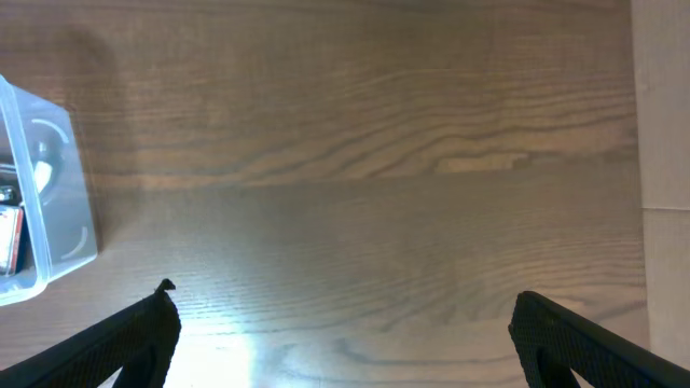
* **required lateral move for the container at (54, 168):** Left.
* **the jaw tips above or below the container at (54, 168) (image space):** Below.
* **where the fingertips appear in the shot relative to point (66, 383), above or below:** Above.
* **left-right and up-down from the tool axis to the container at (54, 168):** 28.8 centimetres to the left, then 5.1 centimetres down.
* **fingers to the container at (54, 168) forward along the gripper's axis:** 25.0 centimetres.
